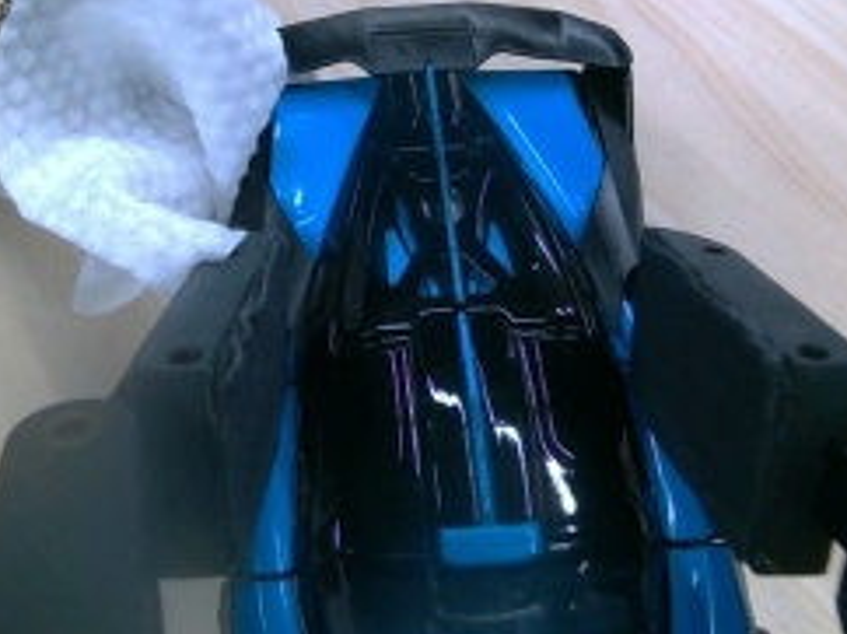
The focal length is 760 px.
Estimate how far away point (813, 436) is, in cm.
6.6
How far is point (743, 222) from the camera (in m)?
0.146
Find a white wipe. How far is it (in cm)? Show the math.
Pixel: (141, 64)
Edges: (3, 188), (273, 19)
Span in pixels = √((273 − 3)² + (188 − 19)²) = 319 px
Real span ≈ 4.8 cm
Distance = focal length × real span ÷ span in pixels = 760 × 4.8 ÷ 319 = 11.4 cm
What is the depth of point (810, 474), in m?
0.068
